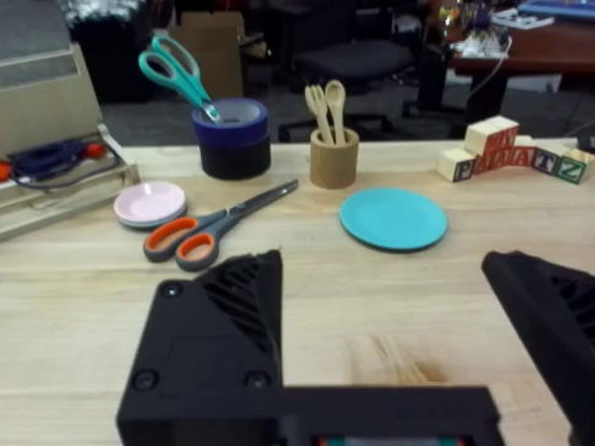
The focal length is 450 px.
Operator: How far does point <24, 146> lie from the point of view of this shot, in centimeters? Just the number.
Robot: 55.3
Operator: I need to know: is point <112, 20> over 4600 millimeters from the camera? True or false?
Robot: false
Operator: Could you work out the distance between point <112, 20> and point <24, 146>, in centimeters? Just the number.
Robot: 278.8
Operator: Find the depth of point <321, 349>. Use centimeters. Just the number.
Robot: 36.4
